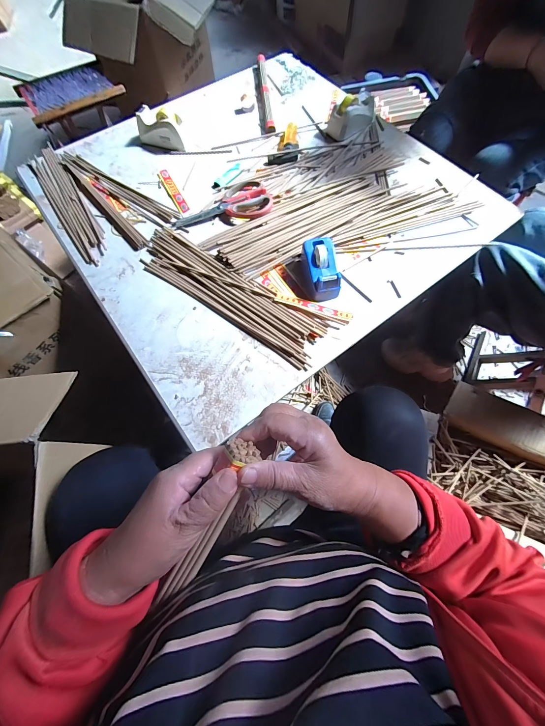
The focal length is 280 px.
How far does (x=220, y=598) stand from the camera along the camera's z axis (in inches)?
8.33

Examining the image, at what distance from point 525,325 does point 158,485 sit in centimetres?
76.6

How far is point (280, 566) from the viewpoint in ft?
0.768

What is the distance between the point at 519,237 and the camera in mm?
681

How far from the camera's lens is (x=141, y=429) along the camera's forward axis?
0.971 meters

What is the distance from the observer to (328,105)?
0.716 m

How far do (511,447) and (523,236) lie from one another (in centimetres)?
49.5

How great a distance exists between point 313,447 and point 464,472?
23.33 inches

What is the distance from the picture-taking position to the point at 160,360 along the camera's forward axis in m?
0.472

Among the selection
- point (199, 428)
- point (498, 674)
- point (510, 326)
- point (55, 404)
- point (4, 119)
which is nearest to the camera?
point (498, 674)

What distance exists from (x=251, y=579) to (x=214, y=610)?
33 millimetres

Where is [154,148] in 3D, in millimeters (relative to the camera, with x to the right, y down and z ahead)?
(-273, -498, 659)

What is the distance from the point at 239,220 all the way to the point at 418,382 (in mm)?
725

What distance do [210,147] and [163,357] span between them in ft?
1.749

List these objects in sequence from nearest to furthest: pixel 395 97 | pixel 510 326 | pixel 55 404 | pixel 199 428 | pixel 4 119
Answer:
pixel 199 428, pixel 55 404, pixel 510 326, pixel 395 97, pixel 4 119

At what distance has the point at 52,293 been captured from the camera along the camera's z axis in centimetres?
57.8

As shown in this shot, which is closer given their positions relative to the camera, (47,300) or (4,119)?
(47,300)

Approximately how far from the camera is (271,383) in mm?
453

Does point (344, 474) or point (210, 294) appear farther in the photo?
point (210, 294)

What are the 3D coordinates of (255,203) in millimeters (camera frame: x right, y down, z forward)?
(-34, -325, 577)

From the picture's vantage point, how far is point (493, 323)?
66.2 centimetres

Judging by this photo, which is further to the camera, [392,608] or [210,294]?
[210,294]

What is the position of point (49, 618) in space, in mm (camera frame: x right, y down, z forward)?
(-145, 167, 186)
